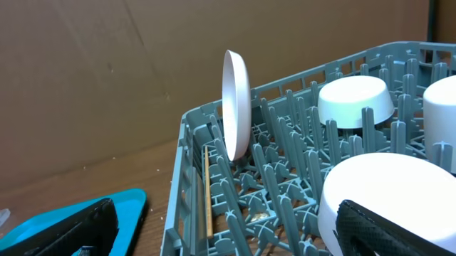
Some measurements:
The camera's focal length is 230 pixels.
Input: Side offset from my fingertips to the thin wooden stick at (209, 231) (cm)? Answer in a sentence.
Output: Relative to the jaws, the side-to-side position of the thin wooden stick at (209, 231) is 2.1 centimeters left.
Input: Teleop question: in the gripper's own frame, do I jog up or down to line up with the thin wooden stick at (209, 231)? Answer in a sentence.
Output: To aim directly at the thin wooden stick at (209, 231), the end effector must shift, in its own frame, down.
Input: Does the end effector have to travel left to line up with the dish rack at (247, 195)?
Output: no
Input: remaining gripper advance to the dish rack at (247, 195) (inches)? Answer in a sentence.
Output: The gripper's remaining advance to be level with the dish rack at (247, 195) is 7.5 inches.
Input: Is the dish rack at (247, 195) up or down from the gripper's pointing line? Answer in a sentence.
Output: To aim directly at the dish rack at (247, 195), the end effector must shift, in its own frame, down.
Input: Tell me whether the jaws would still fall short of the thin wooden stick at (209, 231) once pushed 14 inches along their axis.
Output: no
